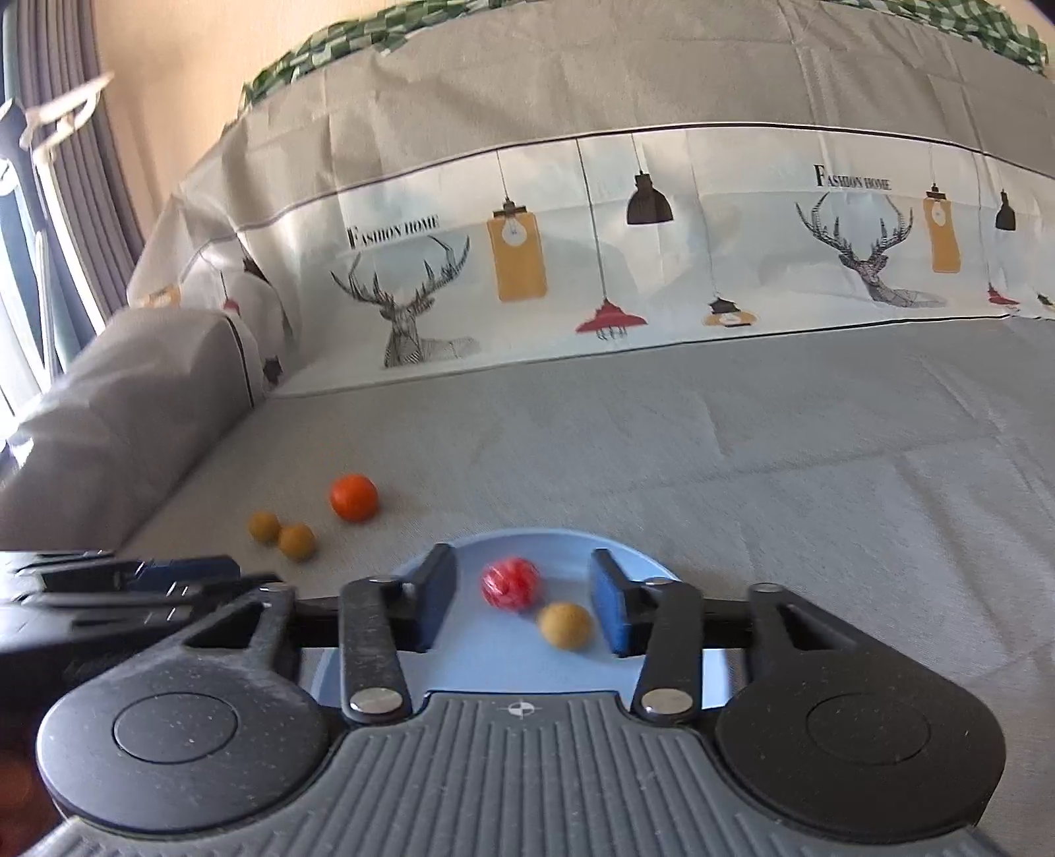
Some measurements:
the small brown fruit at 564,625 vs the light blue plate at 527,540 farther: the light blue plate
proximity winner the padded armrest at 99,422 vs the printed backrest at 593,263: the padded armrest
